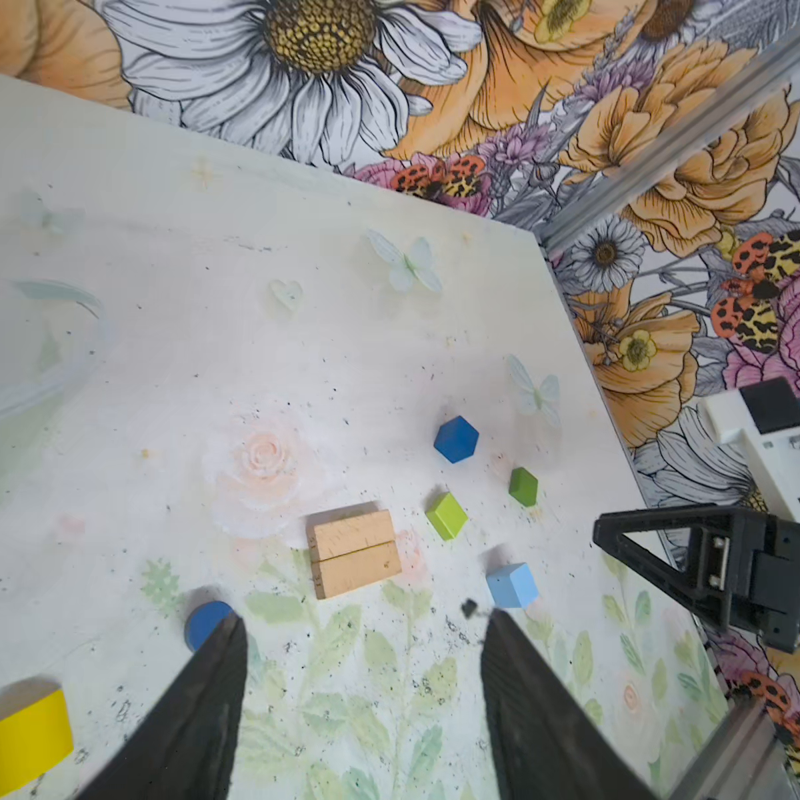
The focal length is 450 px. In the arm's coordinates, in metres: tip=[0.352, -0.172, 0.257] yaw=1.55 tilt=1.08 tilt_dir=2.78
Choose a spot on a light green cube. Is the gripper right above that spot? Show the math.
Light green cube: at (447, 515)
Where the gripper would land: (152, 655)
Offset right in the image ≈ 0.234 m
Offset up in the image ≈ 0.107 m
Image right, in the arm's axes = (cos(yaw), sin(yaw)) = (cos(1.55), sin(1.55)) = (0.021, 1.000)
Image up, in the arm's axes = (-sin(yaw), cos(yaw)) = (-1.000, 0.021)
Move = offset right · image right + offset up · image up = 0.234 · (0.021, 1.000) + 0.107 · (-1.000, 0.021) = (-0.102, 0.236) m
Goal = tip + move = (0.352, -0.172) + (-0.102, 0.236) = (0.250, 0.064) m
Length of the move = √((-0.102)² + 0.236²) = 0.257 m
Lined up (within 0.02 m)? 0.257 ≥ 0.02, so no
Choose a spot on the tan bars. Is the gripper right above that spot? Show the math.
Tan bars: at (354, 551)
Where the gripper would land: (152, 655)
Offset right in the image ≈ 0.133 m
Offset up in the image ≈ 0.068 m
Image right, in the arm's axes = (cos(yaw), sin(yaw)) = (cos(1.55), sin(1.55)) = (0.021, 1.000)
Image up, in the arm's axes = (-sin(yaw), cos(yaw)) = (-1.000, 0.021)
Move = offset right · image right + offset up · image up = 0.133 · (0.021, 1.000) + 0.068 · (-1.000, 0.021) = (-0.065, 0.134) m
Goal = tip + move = (0.352, -0.172) + (-0.065, 0.134) = (0.287, -0.038) m
Length of the move = √((-0.065)² + 0.134²) = 0.149 m
Lined up (within 0.02 m)? 0.149 ≥ 0.02, so no
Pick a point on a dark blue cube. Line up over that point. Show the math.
Dark blue cube: at (455, 439)
Where the gripper would land: (152, 655)
Offset right in the image ≈ 0.242 m
Offset up in the image ≈ 0.177 m
Image right, in the arm's axes = (cos(yaw), sin(yaw)) = (cos(1.55), sin(1.55)) = (0.021, 1.000)
Image up, in the arm's axes = (-sin(yaw), cos(yaw)) = (-1.000, 0.021)
Move = offset right · image right + offset up · image up = 0.242 · (0.021, 1.000) + 0.177 · (-1.000, 0.021) = (-0.172, 0.246) m
Goal = tip + move = (0.352, -0.172) + (-0.172, 0.246) = (0.180, 0.074) m
Length of the move = √((-0.172)² + 0.246²) = 0.300 m
Lined up before moving (within 0.02 m)? 0.300 ≥ 0.02, so no
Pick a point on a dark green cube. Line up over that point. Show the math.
Dark green cube: at (524, 485)
Where the gripper would land: (152, 655)
Offset right in the image ≈ 0.353 m
Offset up in the image ≈ 0.153 m
Image right, in the arm's axes = (cos(yaw), sin(yaw)) = (cos(1.55), sin(1.55)) = (0.021, 1.000)
Image up, in the arm's axes = (-sin(yaw), cos(yaw)) = (-1.000, 0.021)
Move = offset right · image right + offset up · image up = 0.353 · (0.021, 1.000) + 0.153 · (-1.000, 0.021) = (-0.146, 0.356) m
Goal = tip + move = (0.352, -0.172) + (-0.146, 0.356) = (0.206, 0.184) m
Length of the move = √((-0.146)² + 0.356²) = 0.385 m
Lined up before moving (within 0.02 m)? 0.385 ≥ 0.02, so no
